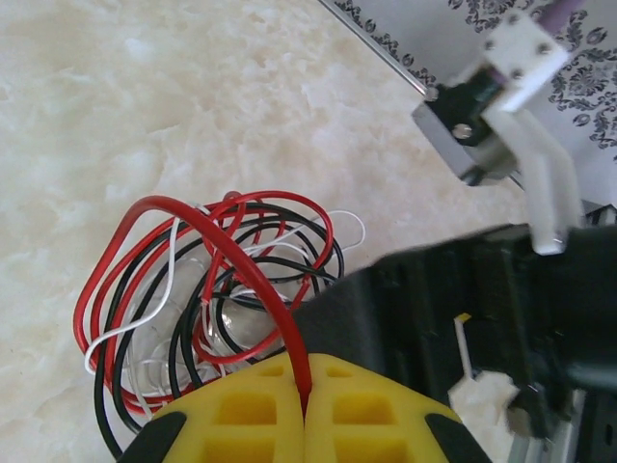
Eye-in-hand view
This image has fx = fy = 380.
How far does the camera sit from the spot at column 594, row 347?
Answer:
11.1cm
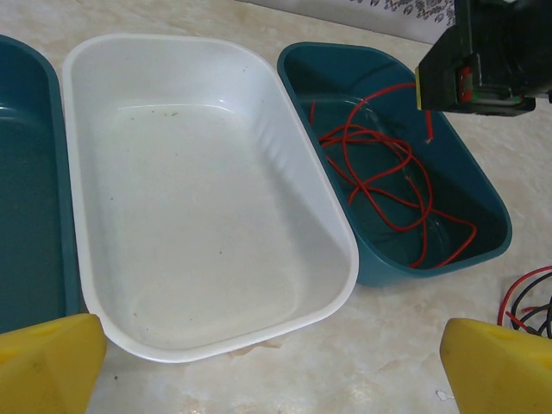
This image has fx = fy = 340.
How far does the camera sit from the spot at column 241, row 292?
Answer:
25.1cm
